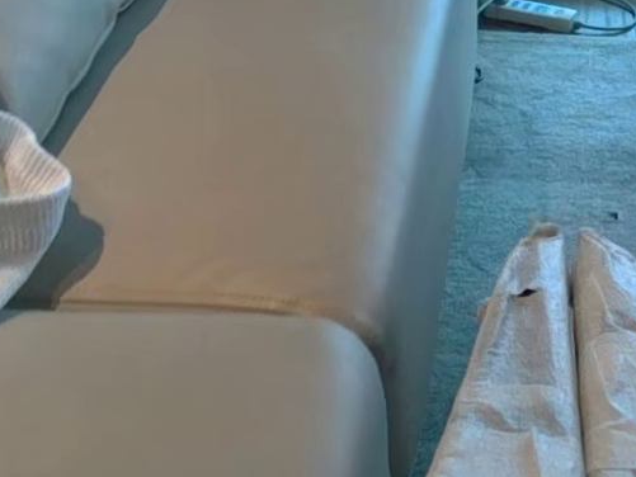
Prompt: Less than 120 cm between the lens and pixel column 244, row 15?
Options: No | Yes
Response: Yes

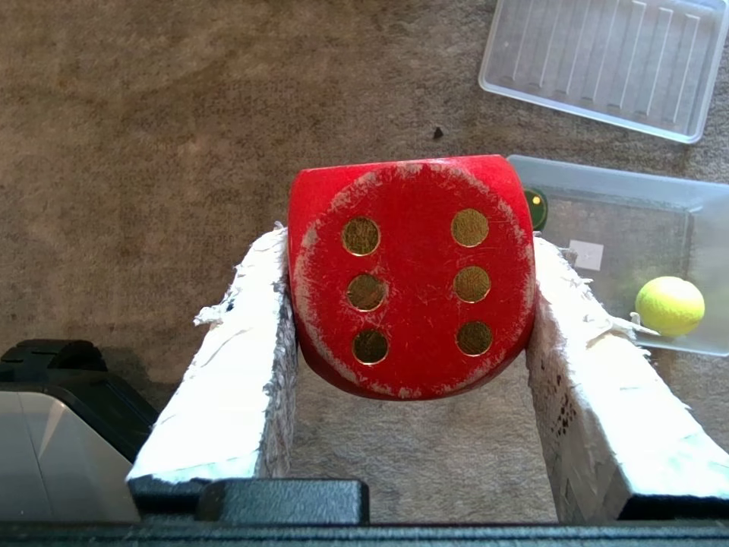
Prompt: Less than 140 cm between the lens and pixel column 23, row 166?
Options: Yes | No
Response: Yes

